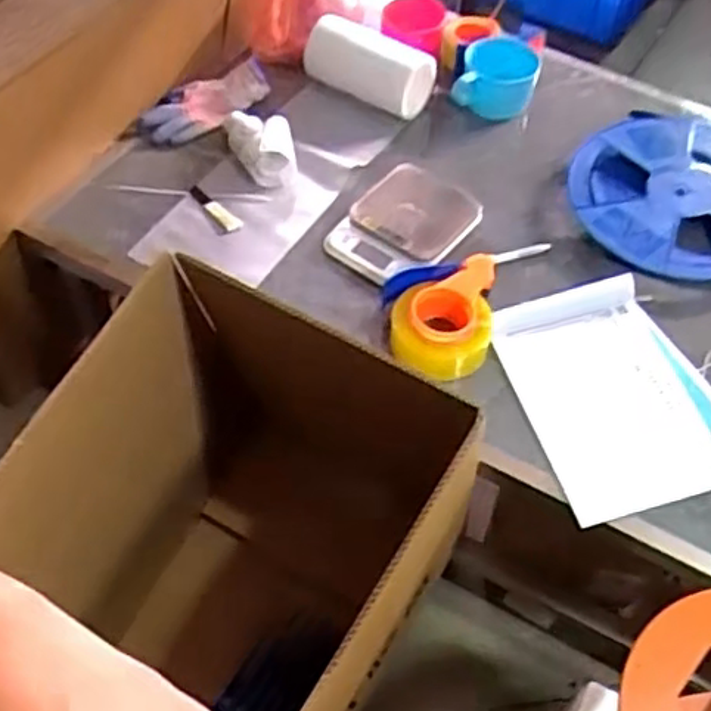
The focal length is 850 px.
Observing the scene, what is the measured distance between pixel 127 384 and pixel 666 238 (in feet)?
2.395

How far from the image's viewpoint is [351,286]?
113.3cm

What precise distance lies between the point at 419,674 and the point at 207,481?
0.424m

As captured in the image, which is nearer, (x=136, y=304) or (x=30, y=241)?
(x=136, y=304)

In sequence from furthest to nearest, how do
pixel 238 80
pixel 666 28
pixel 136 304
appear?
pixel 666 28 > pixel 238 80 > pixel 136 304

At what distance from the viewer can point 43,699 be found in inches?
11.09

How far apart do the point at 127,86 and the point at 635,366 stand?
0.842m

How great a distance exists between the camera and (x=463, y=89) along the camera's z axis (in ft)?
4.195

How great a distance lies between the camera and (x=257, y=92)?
51.49 inches

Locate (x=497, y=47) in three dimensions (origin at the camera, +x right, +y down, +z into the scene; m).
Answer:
(0.213, -0.456, 1.285)

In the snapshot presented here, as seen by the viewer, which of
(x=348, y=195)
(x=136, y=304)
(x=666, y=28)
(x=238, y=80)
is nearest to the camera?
(x=136, y=304)

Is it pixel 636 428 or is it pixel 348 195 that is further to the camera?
pixel 348 195

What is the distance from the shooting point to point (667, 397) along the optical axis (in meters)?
1.002

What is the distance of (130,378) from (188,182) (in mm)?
312

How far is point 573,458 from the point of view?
3.134 feet

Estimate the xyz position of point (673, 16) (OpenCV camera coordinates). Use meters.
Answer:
(0.790, -0.838, 2.130)

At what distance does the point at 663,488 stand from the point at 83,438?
30.24 inches

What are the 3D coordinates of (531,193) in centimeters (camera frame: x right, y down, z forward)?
(26.0, -23.7, 125.4)

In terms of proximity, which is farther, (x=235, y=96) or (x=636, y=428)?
(x=235, y=96)

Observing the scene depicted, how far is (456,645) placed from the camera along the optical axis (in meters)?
1.239

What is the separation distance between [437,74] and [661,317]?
0.529 metres

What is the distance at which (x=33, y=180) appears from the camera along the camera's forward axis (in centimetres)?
110.4

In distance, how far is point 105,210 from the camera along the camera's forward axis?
47.19 inches
